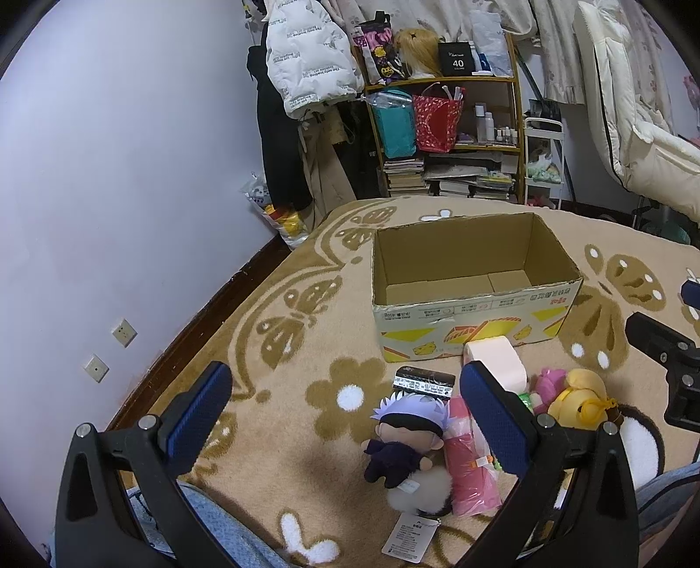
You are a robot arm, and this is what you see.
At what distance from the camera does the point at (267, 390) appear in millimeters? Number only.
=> 334
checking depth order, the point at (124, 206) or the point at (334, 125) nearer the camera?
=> point at (124, 206)
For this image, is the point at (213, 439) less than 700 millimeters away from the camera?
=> Yes.
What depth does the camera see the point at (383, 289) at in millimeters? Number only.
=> 371
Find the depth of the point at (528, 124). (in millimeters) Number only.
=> 799
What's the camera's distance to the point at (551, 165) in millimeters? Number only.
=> 881
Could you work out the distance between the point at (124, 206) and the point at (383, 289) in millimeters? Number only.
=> 1025
